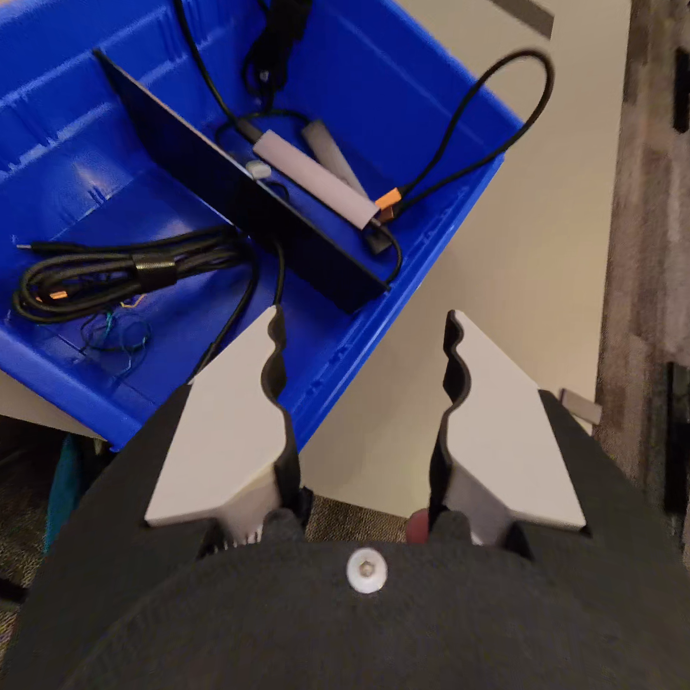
- Less than 100 mm from the camera: is that where the point at (x=265, y=96) is? Write 1 for yes and 0 for no.
- 0
- what is distance of the point at (x=85, y=345) to the camera
Give it in millimeters.
- 220 mm
- From where this photo was taken, how far away is the point at (x=259, y=296), in millimeters?
- 252 mm
